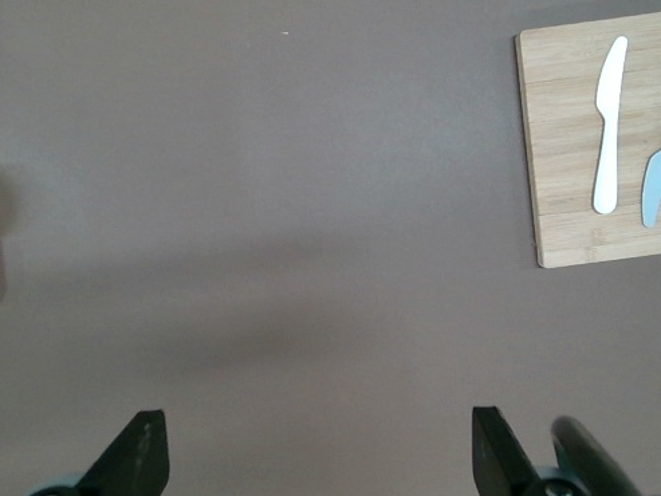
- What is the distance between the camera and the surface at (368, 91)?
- Estimated at 20.3 in.
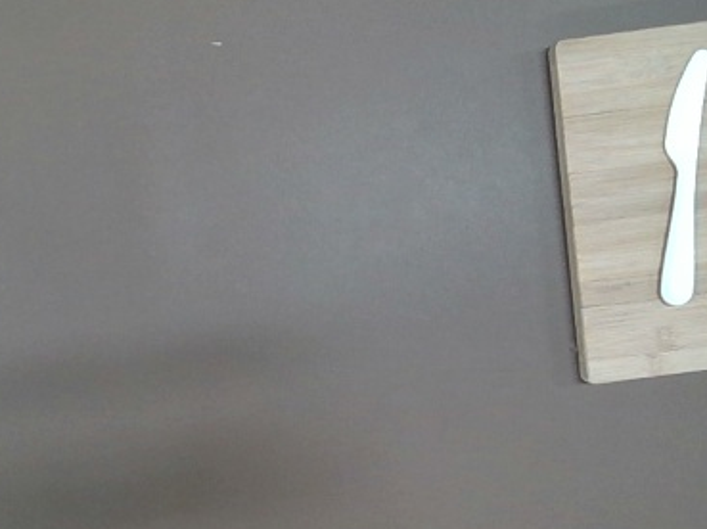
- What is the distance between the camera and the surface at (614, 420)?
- Estimated at 21.3 in.
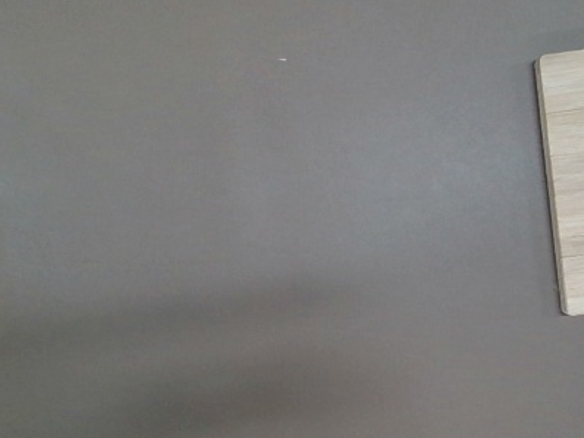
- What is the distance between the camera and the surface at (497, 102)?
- Estimated at 20.3 in.
